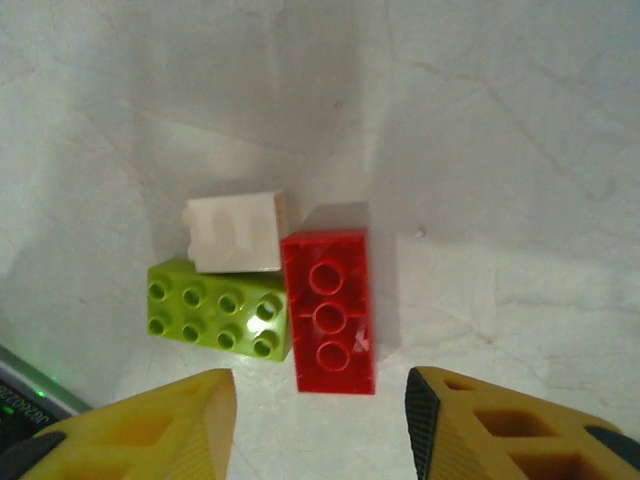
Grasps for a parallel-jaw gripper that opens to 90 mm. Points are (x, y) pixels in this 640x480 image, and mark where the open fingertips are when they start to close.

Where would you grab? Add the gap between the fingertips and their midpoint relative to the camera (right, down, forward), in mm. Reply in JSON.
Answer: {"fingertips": [[255, 364], [301, 172]], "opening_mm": 90, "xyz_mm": [-17, 14, 169]}

